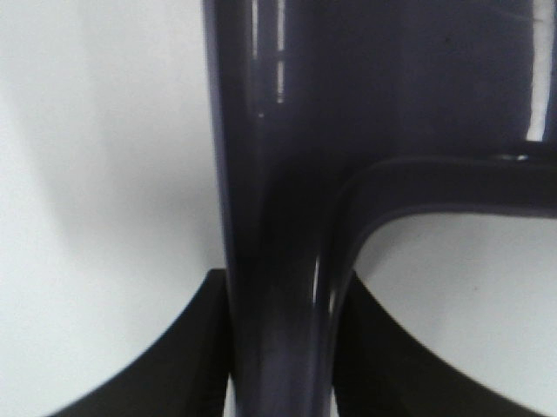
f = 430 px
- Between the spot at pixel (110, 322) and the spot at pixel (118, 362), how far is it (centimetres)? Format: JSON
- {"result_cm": 1.9}
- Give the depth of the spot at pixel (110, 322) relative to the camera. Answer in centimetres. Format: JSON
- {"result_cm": 14.8}
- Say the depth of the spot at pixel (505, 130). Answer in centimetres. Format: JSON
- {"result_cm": 10.6}
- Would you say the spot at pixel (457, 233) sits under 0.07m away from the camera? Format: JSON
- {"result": false}
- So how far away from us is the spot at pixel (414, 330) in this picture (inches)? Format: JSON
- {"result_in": 5.4}
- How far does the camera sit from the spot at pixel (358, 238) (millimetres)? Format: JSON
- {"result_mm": 116}
